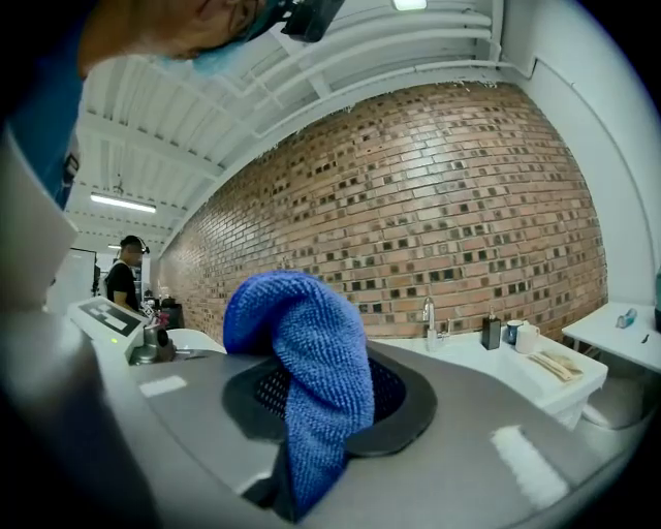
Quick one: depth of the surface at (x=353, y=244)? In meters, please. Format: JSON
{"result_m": 0.840}
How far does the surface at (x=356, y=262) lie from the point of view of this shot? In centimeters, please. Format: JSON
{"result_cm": 82.7}
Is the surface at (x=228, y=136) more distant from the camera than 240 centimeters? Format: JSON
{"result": false}
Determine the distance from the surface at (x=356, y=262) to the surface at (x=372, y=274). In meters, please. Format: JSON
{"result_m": 0.103}
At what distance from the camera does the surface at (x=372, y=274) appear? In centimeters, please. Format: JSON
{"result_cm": 78.6}
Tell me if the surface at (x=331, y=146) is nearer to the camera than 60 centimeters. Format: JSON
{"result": false}
